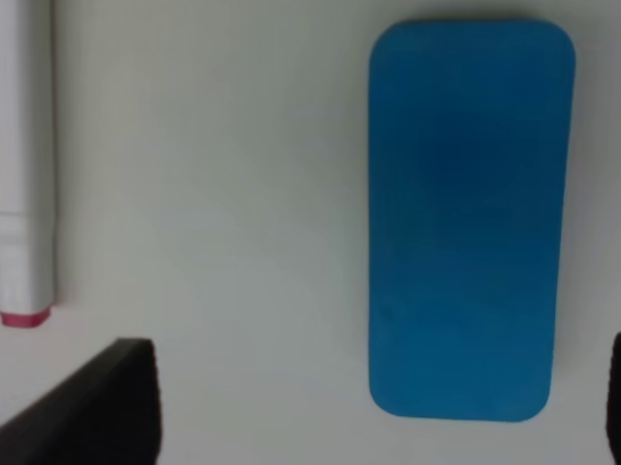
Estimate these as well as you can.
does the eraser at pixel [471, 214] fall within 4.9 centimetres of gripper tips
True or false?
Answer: False.
